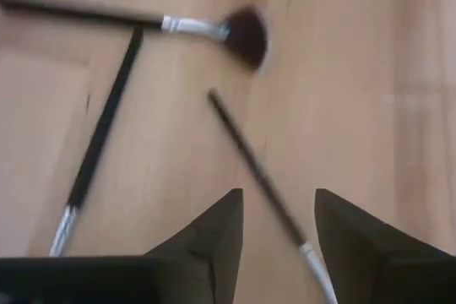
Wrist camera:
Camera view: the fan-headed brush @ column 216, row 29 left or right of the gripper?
left
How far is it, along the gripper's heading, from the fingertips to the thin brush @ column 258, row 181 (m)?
0.051
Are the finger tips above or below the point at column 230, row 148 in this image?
below
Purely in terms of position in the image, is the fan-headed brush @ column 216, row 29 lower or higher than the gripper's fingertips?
higher
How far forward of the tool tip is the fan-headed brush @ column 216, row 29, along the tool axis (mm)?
100
